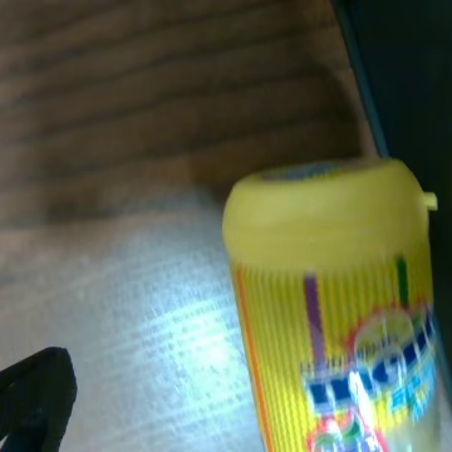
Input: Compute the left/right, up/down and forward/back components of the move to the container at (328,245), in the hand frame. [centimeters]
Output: 1.5 centimetres right, 2.8 centimetres up, 1.1 centimetres forward
